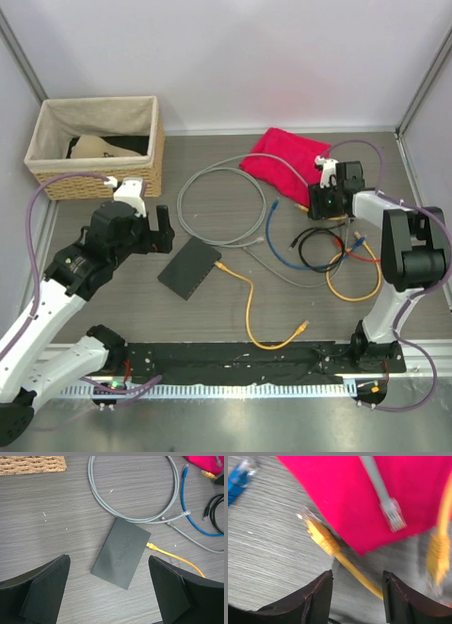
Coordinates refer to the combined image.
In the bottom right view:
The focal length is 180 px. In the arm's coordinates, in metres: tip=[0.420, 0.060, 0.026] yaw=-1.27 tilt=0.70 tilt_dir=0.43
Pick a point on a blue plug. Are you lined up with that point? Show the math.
Blue plug: pixel (234, 483)
Where the gripper would land if lowered vertically: (358, 574)
Gap right in the image ≈ -0.096 m
Gap up in the image ≈ 0.071 m
Image right, in the arm's axes = (cos(yaw), sin(yaw)) = (cos(-1.27), sin(-1.27)) = (0.296, -0.955)
Image up, in the arm's axes = (-sin(yaw), cos(yaw)) = (0.955, 0.296)
Move = gap right × image right + gap up × image up = -0.096 × (0.296, -0.955) + 0.071 × (0.955, 0.296) = (0.039, 0.113) m
Goal = tip + move = (0.420, 0.060) + (0.039, 0.113) = (0.459, 0.173) m
Distance to move = √(0.039² + 0.113²) = 0.120 m
Lined up (within 0.02 m)? 0.120 ≥ 0.02, so no
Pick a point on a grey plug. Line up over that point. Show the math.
Grey plug: pixel (392, 516)
Where the gripper would land if lowered vertically: (358, 574)
Gap right in the image ≈ 0.025 m
Gap up in the image ≈ 0.047 m
Image right, in the arm's axes = (cos(yaw), sin(yaw)) = (cos(-1.27), sin(-1.27)) = (0.296, -0.955)
Image up, in the arm's axes = (-sin(yaw), cos(yaw)) = (0.955, 0.296)
Move = gap right × image right + gap up × image up = 0.025 × (0.296, -0.955) + 0.047 × (0.955, 0.296) = (0.052, -0.010) m
Goal = tip + move = (0.420, 0.060) + (0.052, -0.010) = (0.472, 0.050) m
Distance to move = √(0.052² + (-0.010)²) = 0.053 m
Already lined up (within 0.02 m)? 0.053 ≥ 0.02, so no
